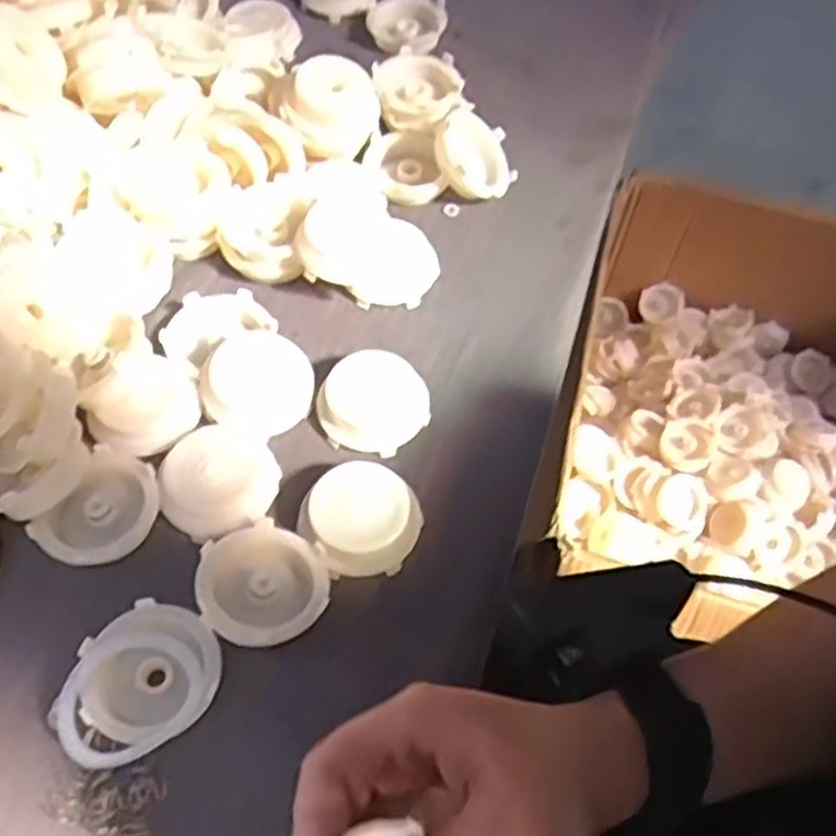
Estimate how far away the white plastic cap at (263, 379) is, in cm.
41.8
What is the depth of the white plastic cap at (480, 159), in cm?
49.1
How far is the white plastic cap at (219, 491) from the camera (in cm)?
38.5
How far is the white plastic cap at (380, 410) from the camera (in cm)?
41.0
